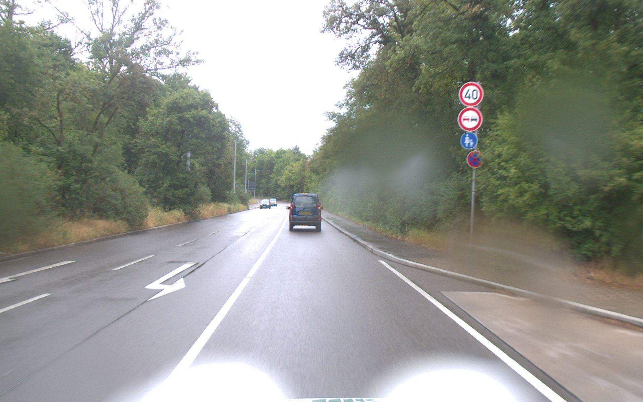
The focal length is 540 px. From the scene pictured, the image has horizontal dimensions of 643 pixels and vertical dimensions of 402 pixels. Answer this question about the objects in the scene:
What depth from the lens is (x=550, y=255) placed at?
11290 millimetres

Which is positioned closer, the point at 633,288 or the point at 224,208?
the point at 633,288

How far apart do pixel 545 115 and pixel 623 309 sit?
6150mm

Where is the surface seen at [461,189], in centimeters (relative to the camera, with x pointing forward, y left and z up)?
(1655, -411, 25)

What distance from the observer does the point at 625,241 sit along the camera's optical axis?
1176 cm

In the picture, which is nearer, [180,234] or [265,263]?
[265,263]

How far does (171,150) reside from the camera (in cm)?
3343

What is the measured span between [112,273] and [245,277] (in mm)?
2868

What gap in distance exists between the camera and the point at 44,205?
14.8 m

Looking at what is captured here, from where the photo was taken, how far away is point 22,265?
12.2 metres

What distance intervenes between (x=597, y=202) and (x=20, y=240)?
1407cm

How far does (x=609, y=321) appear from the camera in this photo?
7.11 metres

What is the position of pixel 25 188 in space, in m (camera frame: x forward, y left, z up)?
(14.50, 8.06, 0.24)

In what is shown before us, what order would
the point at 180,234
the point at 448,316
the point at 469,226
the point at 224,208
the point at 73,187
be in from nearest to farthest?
the point at 448,316 → the point at 469,226 → the point at 73,187 → the point at 180,234 → the point at 224,208

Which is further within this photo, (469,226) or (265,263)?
(469,226)

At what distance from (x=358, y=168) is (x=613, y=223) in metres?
30.7

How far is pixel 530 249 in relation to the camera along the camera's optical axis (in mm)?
12142

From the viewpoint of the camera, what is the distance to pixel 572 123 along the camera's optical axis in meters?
11.2

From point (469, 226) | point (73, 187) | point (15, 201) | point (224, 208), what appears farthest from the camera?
point (224, 208)

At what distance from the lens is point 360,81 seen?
2533cm

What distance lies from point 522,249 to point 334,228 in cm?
1747

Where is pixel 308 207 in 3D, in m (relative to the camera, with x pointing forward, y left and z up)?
(26.39, 0.88, -0.45)

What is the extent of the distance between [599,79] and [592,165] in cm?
226
